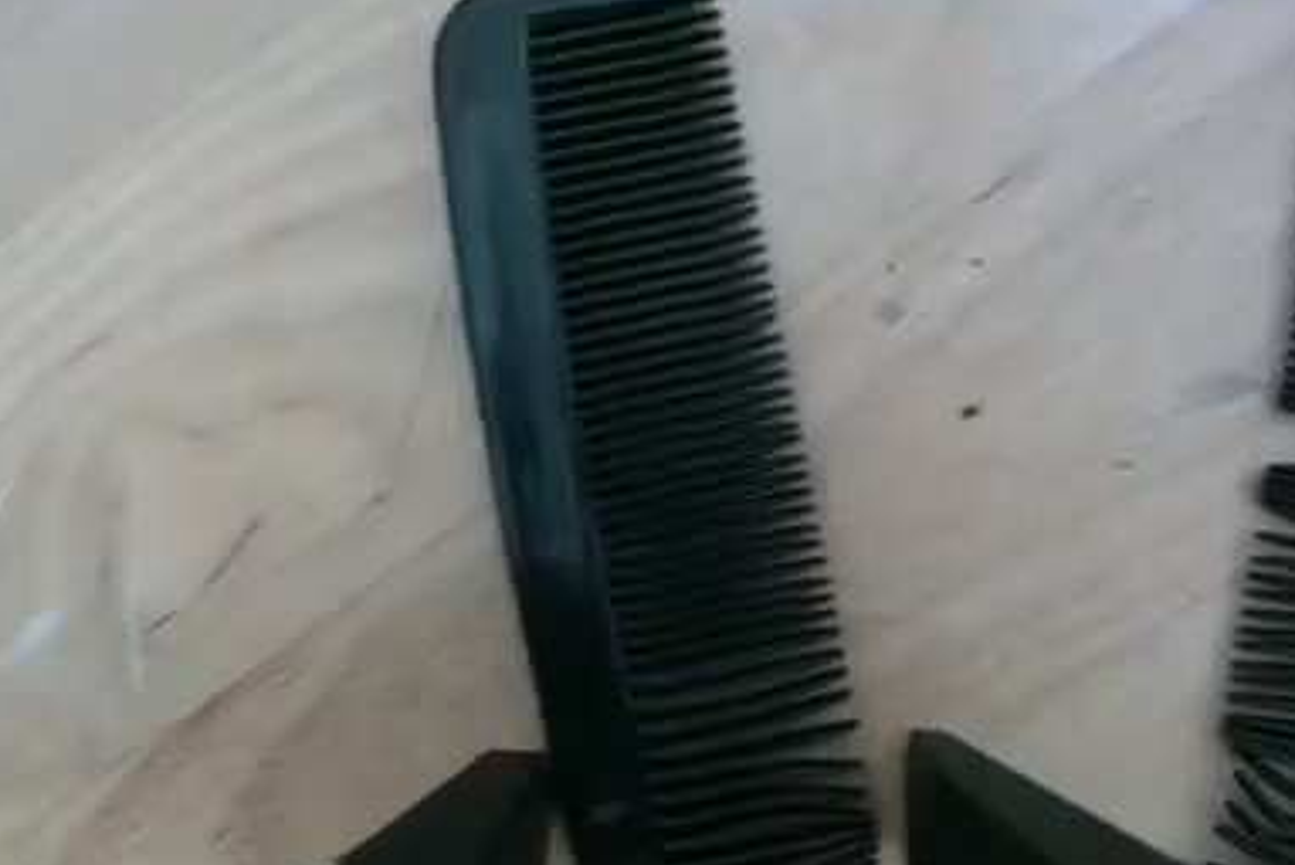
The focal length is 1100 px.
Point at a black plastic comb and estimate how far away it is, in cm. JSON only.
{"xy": [605, 232], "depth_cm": 9.3}
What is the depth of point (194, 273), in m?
0.09
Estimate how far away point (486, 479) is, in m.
0.10
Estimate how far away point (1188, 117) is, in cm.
9.0
